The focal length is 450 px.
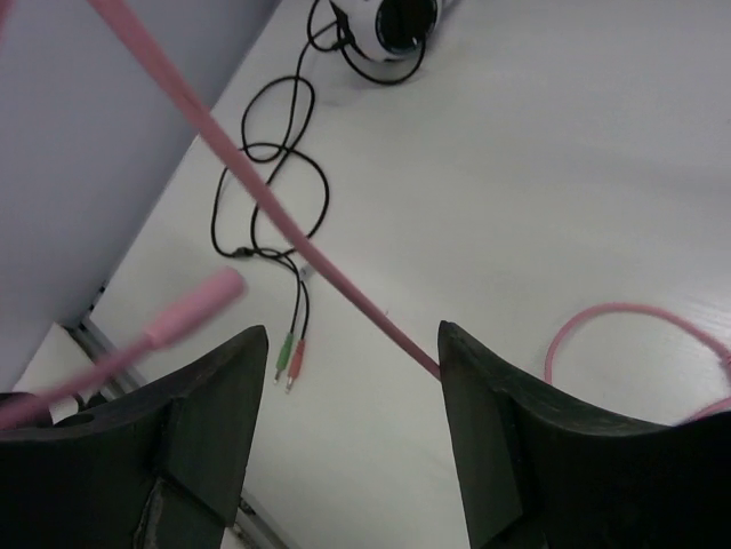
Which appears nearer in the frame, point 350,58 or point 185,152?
point 350,58

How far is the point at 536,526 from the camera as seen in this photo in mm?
67

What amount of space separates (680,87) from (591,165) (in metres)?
0.080

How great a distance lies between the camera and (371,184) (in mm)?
439

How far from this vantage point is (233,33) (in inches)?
27.54

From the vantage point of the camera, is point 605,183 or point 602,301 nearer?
point 602,301

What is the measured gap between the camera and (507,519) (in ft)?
0.254

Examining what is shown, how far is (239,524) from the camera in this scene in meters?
0.373

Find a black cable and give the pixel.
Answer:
(254,217)

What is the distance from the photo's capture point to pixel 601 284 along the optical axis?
11.78 inches

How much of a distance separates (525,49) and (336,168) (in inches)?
8.27

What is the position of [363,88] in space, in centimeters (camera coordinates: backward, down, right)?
(-49.8, -20.9, -0.4)

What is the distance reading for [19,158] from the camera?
0.561 meters

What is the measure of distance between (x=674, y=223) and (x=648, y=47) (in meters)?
0.154

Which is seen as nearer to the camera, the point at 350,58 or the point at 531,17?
the point at 531,17

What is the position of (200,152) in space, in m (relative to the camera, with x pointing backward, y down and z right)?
(-0.624, -0.174, -0.232)

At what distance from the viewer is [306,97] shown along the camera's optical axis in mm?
545

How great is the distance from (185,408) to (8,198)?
2.137 feet
